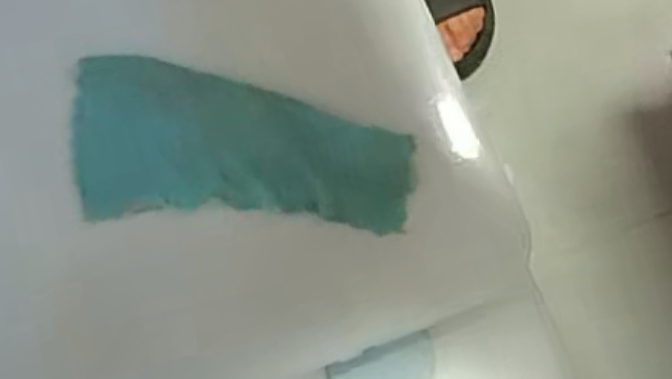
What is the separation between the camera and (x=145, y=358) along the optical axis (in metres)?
0.579

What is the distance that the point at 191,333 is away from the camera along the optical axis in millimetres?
584

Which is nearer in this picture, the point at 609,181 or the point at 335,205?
the point at 335,205

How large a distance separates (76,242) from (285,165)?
15.1cm

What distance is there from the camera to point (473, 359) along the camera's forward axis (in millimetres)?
609

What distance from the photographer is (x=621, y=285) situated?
1019mm

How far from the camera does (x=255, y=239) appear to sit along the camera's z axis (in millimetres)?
584

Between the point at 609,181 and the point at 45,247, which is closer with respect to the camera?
the point at 45,247

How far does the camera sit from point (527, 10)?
3.608 feet

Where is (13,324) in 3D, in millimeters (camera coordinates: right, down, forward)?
(-200, 83, 567)

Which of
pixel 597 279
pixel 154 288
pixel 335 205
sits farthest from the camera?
pixel 597 279

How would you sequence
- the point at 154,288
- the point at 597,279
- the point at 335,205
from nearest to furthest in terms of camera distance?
the point at 335,205 → the point at 154,288 → the point at 597,279

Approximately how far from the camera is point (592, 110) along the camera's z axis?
1.075 meters

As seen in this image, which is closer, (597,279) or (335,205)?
(335,205)

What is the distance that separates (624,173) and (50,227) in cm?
70.2

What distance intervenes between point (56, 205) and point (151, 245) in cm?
6.5

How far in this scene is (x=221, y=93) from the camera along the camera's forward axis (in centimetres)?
56.3

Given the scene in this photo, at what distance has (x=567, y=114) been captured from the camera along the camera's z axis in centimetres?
108.1

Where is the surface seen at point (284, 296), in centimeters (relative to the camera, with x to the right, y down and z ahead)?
(-3.2, 6.7, 57.5)

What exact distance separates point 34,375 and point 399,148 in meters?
0.265

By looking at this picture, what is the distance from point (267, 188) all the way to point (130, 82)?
0.368ft

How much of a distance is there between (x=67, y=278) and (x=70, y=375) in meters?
0.060

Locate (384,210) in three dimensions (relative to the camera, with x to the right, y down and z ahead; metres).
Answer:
(0.028, 0.012, 0.528)
